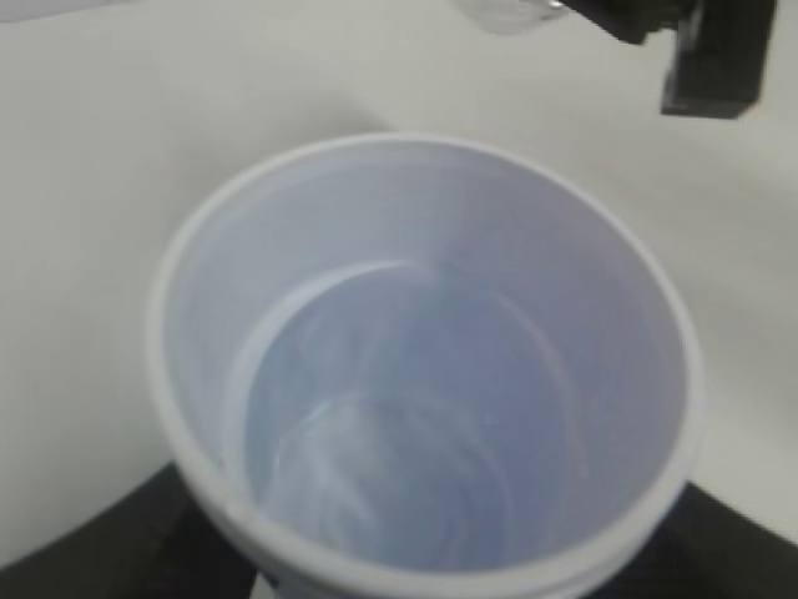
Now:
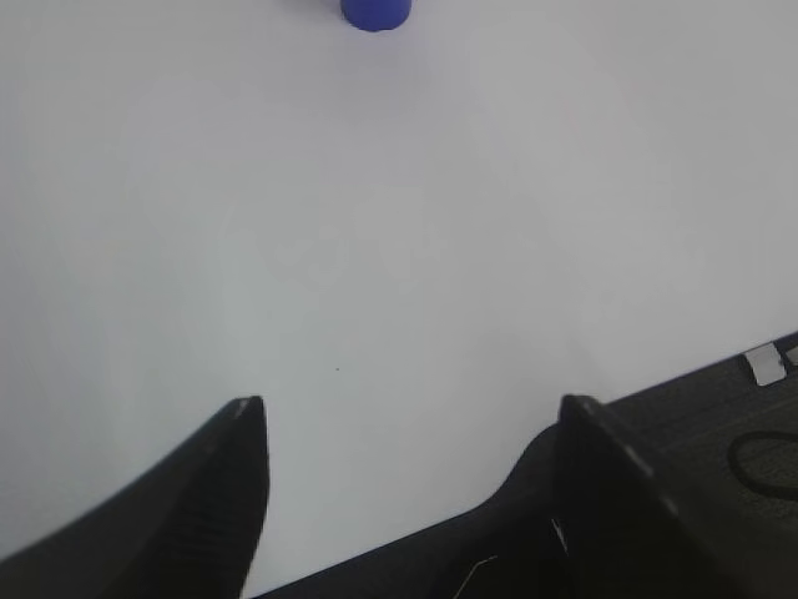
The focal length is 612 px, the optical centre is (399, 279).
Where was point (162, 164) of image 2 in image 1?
out of view
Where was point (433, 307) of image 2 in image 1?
out of view
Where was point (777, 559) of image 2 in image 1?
on the gripper
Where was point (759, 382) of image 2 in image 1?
out of view
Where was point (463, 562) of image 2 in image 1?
out of view
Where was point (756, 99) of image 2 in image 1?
out of view
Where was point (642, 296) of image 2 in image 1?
out of view
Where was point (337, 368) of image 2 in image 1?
out of view
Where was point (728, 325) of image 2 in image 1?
out of view
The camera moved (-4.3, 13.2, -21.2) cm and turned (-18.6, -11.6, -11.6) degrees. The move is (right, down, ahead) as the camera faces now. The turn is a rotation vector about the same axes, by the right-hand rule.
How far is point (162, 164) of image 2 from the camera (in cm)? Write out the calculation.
In image 1: out of view, so can't triangulate
Depth by eye: about 38.8 cm
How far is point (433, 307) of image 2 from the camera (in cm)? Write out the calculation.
In image 1: out of view, so can't triangulate
Depth by eye: about 35.6 cm
